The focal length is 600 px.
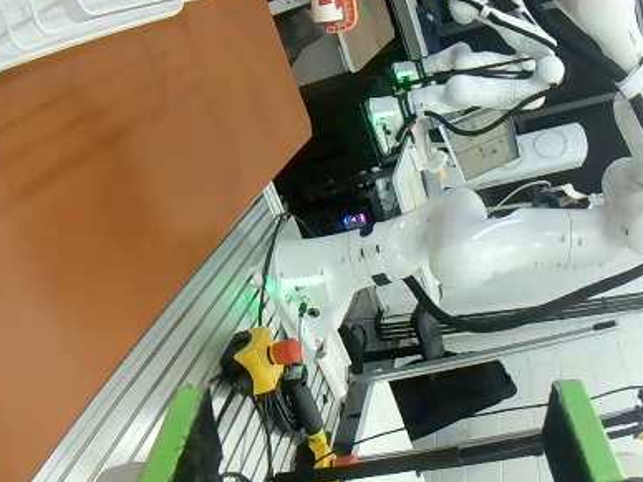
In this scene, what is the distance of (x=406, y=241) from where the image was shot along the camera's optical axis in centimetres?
102.4

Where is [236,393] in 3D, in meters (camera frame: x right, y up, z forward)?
(-0.130, -0.227, 0.875)

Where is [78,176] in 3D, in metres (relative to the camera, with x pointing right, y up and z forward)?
(-0.241, 0.062, 0.560)

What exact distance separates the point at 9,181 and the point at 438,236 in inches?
27.63

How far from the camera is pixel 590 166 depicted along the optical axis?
149.68 inches

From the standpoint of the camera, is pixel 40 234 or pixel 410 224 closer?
pixel 40 234

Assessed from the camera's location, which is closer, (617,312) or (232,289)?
(232,289)

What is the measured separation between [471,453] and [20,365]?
58.8cm

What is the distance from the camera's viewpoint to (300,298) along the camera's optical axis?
1.071 meters

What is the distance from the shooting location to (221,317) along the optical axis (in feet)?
2.918

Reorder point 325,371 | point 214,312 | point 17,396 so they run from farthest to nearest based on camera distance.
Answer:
point 325,371
point 214,312
point 17,396

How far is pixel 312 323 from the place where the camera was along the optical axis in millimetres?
1110

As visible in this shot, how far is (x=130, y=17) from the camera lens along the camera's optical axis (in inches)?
26.52

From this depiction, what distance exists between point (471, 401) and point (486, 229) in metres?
1.545

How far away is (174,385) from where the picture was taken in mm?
749

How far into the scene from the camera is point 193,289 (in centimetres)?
85.0

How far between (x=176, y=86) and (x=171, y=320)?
0.315 metres

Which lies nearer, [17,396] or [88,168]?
[17,396]

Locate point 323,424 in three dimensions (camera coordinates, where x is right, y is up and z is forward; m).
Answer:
(0.001, -0.345, 1.095)

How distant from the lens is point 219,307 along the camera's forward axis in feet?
2.943

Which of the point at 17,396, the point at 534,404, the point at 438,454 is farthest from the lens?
the point at 534,404

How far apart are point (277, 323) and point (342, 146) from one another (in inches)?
49.19

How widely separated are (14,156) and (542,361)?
2.713 m
